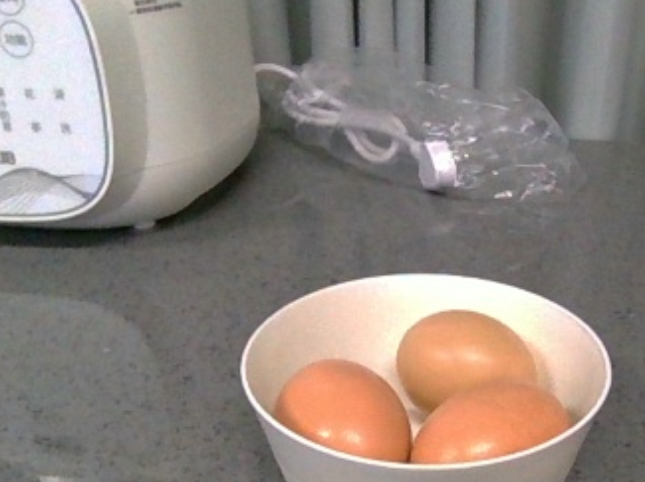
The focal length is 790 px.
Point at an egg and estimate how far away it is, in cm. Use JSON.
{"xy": [336, 403], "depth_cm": 24.2}
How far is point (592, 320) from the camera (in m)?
0.382
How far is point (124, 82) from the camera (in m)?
0.392
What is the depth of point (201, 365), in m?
0.338
